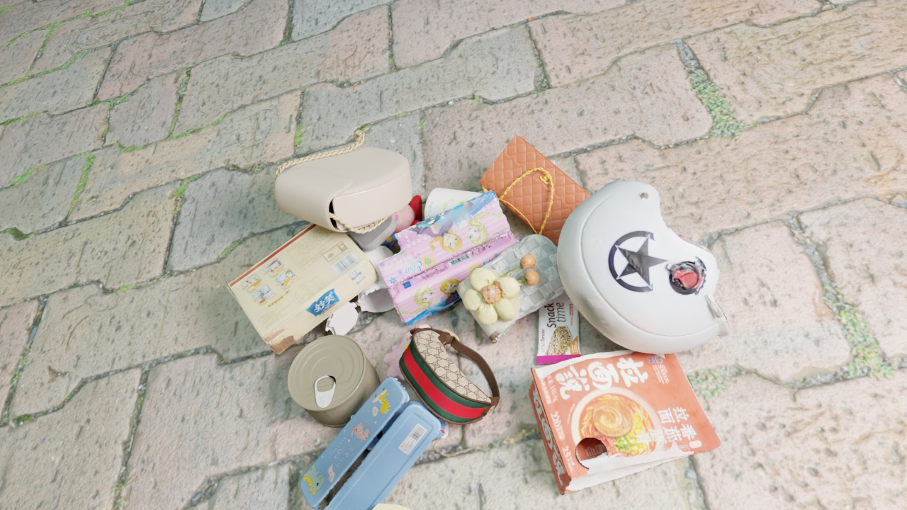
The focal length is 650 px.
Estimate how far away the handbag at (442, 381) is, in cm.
96.1
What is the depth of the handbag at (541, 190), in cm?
110.0
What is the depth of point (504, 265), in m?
0.946
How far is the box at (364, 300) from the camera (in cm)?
111.5
